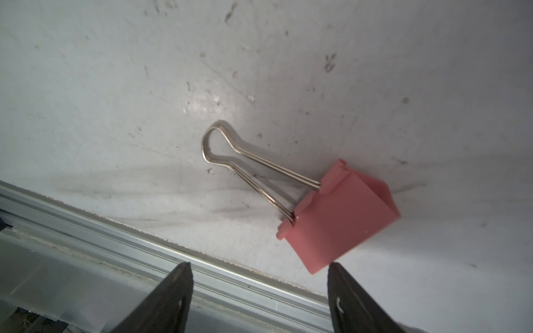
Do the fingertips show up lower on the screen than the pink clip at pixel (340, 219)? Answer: yes
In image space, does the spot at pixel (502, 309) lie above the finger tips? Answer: no
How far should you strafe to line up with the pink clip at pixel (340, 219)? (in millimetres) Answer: right: 33
